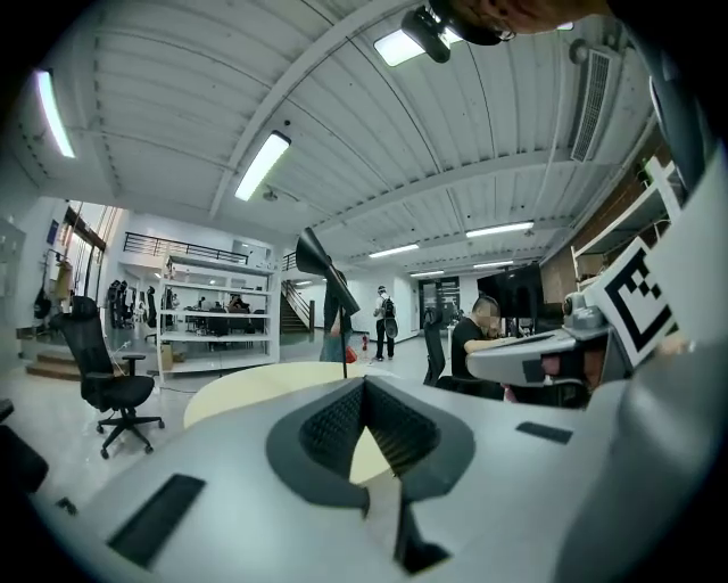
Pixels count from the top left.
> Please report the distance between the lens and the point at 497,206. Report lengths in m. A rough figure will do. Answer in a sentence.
Seen from the camera, the point at 497,206 lies at a depth of 2.5 m.
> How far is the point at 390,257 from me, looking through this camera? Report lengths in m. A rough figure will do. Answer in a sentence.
The point at 390,257 appears at a camera distance of 5.2 m.
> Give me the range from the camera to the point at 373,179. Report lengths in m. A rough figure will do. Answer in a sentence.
The image puts the point at 373,179 at a depth of 2.2 m.
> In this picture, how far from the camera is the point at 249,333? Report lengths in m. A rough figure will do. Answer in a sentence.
The range from the camera to the point at 249,333 is 3.3 m.
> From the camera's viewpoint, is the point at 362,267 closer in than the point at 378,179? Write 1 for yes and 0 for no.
0
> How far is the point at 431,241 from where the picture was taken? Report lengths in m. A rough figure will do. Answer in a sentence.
The point at 431,241 appears at a camera distance of 4.1 m.
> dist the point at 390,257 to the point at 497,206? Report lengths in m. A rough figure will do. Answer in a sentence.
The point at 497,206 lies at a distance from the point at 390,257 of about 3.2 m.
